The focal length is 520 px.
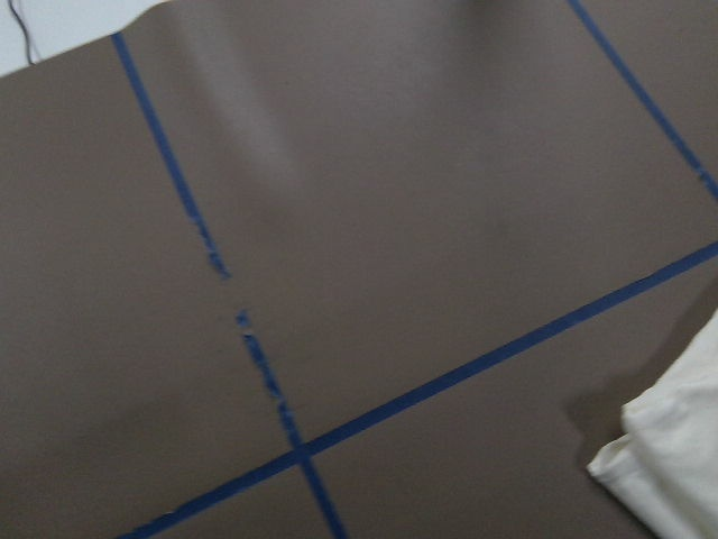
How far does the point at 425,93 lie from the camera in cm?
45.7

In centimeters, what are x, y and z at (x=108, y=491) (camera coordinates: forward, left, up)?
(37.4, 18.1, -15.7)

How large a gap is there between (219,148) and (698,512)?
456mm

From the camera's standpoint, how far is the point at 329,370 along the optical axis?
1.293ft

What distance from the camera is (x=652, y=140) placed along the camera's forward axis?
44.2 centimetres

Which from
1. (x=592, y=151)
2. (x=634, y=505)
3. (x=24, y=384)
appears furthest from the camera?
(x=592, y=151)

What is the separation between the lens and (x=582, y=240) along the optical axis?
1.372 feet

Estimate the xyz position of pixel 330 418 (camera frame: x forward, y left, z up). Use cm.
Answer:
(38.4, 2.1, -10.7)

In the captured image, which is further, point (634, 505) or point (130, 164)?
point (130, 164)

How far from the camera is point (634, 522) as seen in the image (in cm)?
36.2

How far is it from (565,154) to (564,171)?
0.016m

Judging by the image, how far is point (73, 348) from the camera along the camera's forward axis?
0.401 metres

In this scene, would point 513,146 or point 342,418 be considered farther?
point 513,146

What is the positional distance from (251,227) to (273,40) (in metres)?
0.179

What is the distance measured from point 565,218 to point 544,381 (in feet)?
0.436

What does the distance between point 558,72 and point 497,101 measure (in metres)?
0.063

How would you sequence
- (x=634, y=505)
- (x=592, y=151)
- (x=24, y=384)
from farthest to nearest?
(x=592, y=151), (x=24, y=384), (x=634, y=505)

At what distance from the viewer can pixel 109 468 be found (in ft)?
1.240

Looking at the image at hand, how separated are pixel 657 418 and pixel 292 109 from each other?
0.377m

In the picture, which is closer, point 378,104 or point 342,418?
point 342,418

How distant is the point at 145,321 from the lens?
1.332 ft

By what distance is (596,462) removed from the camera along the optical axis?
14.60 inches

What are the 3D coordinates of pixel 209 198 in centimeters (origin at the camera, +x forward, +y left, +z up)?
(43.3, 12.5, 6.2)
